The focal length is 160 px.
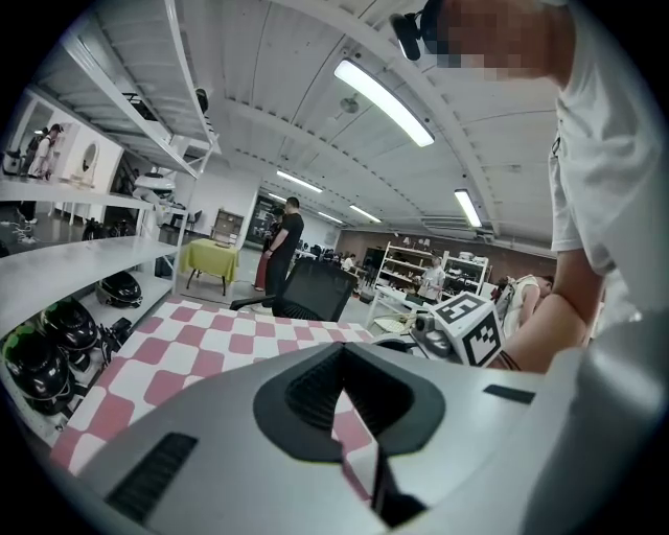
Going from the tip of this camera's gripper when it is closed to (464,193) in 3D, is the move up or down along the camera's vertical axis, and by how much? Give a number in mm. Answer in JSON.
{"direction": "up", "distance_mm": 1128}

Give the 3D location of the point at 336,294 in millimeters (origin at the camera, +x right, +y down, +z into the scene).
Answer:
(-5, 172, 979)

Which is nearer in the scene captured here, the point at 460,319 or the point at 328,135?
the point at 460,319

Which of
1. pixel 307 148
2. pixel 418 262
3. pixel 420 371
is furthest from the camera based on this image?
pixel 418 262

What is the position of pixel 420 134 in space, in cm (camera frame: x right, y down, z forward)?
(85.9, -136.4, 122.4)

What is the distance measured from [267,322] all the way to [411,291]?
13.431 feet

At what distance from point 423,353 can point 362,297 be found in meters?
4.33

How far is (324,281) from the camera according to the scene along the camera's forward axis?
3.419 ft

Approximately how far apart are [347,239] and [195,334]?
4917 mm

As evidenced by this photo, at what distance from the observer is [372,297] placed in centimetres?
433.4

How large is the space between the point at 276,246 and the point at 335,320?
4.490 ft

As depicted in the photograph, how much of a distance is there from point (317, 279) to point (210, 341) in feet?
2.54

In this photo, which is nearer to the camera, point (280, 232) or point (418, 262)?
point (280, 232)

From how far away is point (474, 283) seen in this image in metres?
2.69

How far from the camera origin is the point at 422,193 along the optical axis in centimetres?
299.4

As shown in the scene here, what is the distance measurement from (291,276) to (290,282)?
0.05 m

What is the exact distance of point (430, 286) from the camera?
2356 millimetres

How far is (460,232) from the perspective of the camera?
3.33m

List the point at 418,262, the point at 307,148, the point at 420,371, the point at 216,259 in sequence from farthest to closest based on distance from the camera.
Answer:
the point at 418,262
the point at 307,148
the point at 216,259
the point at 420,371

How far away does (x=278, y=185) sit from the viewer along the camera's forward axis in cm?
482.7

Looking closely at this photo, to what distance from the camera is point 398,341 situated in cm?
19.7

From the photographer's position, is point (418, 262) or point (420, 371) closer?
point (420, 371)

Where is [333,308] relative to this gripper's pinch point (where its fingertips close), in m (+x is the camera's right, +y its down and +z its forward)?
(-0.026, 0.201, 0.827)

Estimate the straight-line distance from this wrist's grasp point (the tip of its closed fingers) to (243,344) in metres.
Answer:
0.40

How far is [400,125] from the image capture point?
1.22 m

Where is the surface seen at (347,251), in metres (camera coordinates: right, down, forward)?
(0.339, -0.496, 5.001)

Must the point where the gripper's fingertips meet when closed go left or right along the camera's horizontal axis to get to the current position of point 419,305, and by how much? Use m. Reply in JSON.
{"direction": "right", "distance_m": 1.035}
